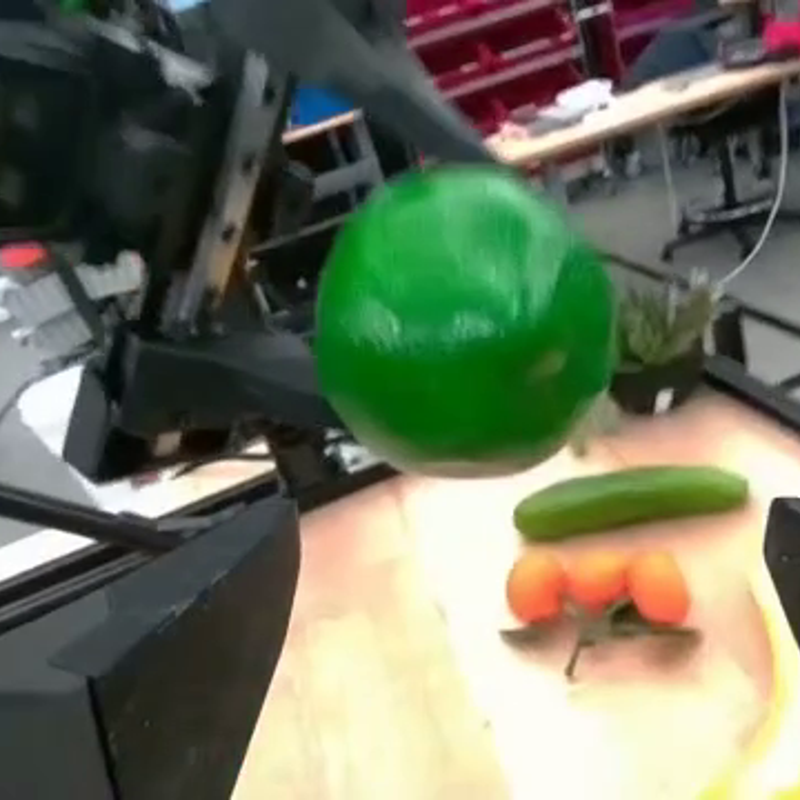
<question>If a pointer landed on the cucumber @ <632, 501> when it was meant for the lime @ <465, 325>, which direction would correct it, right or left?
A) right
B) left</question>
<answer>B) left</answer>
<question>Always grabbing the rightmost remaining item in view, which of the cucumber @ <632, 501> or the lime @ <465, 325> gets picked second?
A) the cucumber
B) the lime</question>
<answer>B) the lime</answer>
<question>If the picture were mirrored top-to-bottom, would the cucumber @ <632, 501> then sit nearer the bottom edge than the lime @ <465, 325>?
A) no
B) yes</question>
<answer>A) no</answer>
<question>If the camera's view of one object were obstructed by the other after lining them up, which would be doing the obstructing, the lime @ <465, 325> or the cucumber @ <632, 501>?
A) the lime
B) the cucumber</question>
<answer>A) the lime</answer>
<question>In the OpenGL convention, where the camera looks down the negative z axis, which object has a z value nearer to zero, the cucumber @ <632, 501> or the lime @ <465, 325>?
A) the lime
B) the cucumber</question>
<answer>A) the lime</answer>
